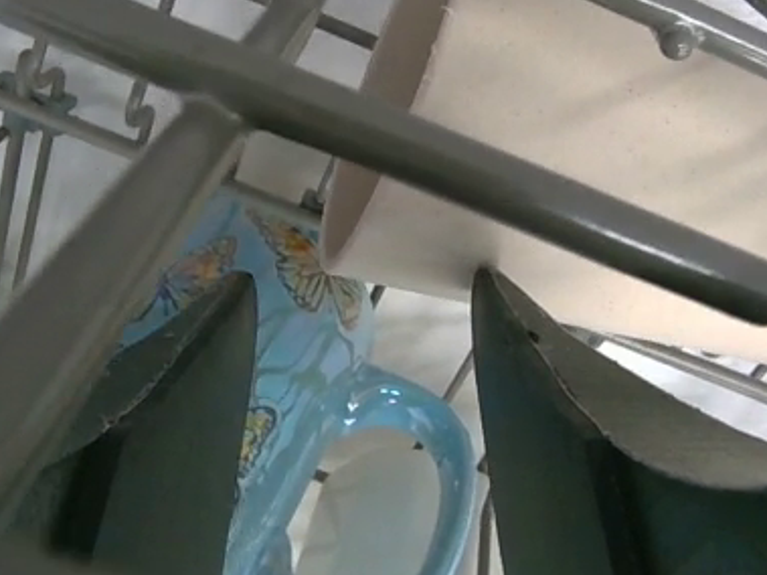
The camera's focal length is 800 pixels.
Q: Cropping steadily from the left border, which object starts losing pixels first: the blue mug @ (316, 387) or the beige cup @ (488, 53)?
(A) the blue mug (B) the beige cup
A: (A)
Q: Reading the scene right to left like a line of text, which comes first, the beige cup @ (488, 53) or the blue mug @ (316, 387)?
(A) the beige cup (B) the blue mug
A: (A)
